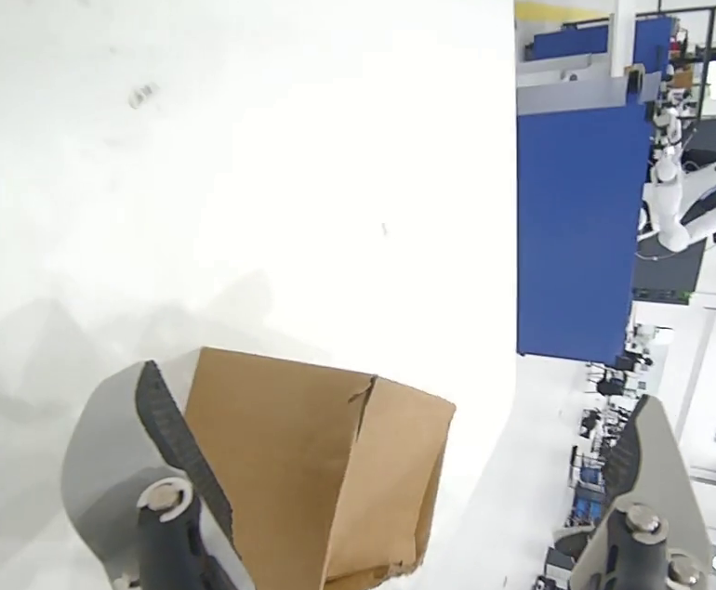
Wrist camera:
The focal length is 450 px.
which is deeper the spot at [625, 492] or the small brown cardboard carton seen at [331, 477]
small brown cardboard carton seen at [331, 477]
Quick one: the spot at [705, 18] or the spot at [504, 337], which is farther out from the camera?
spot at [705, 18]
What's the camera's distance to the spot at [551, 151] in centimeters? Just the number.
95.8
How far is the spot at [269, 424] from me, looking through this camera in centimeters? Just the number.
14.9
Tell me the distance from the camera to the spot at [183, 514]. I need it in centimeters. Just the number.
7.2
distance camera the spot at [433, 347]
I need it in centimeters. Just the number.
37.4
